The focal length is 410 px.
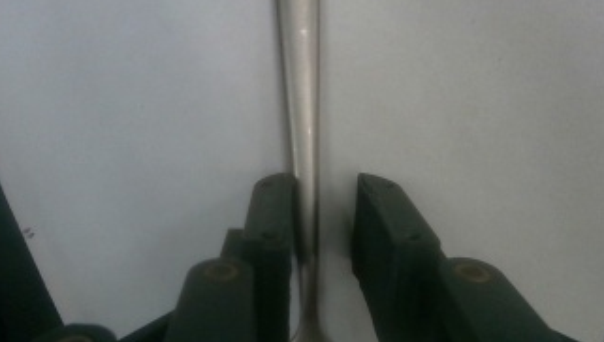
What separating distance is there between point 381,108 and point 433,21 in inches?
1.05

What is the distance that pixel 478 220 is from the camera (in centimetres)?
11.2

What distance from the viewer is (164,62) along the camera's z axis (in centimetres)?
10.8

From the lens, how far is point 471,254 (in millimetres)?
113

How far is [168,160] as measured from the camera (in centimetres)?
10.9

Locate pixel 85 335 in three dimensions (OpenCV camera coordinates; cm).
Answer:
(-3.1, 2.3, 5.6)

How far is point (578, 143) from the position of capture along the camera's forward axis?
0.11 metres

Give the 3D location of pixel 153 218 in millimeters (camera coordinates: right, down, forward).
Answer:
(-40, 13, 109)

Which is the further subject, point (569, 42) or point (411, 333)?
point (569, 42)

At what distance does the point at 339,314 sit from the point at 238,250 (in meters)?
0.05

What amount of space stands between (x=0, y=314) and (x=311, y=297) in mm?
86

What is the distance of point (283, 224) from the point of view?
0.245 feet

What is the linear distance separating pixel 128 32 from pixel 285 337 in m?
0.09

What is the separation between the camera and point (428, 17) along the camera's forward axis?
0.362 feet

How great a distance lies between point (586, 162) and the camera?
11.3cm

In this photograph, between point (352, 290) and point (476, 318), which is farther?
point (352, 290)

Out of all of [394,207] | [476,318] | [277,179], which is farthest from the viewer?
[277,179]

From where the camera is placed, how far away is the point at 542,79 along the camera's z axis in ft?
0.37

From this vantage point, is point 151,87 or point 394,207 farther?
point 151,87

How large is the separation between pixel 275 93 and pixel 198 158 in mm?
27

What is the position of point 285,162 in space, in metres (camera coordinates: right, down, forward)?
(-0.005, -0.002, 0.110)

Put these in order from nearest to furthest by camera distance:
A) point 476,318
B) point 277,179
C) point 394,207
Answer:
point 476,318, point 394,207, point 277,179

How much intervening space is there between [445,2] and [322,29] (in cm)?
3.3
